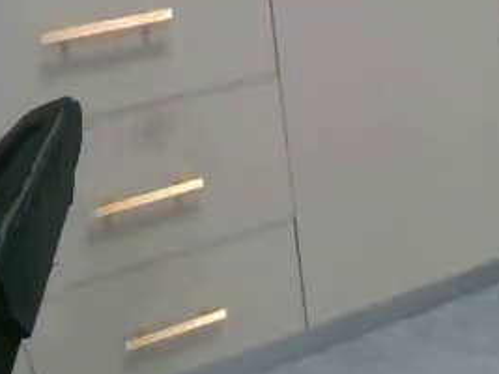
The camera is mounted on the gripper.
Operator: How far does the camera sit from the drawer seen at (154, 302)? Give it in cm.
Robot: 89.8 centimetres
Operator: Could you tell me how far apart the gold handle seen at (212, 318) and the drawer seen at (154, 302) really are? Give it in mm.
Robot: 96 millimetres
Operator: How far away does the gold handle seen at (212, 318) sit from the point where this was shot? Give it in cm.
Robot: 93.4 centimetres
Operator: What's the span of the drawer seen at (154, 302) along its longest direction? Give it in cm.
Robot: 41.0 centimetres
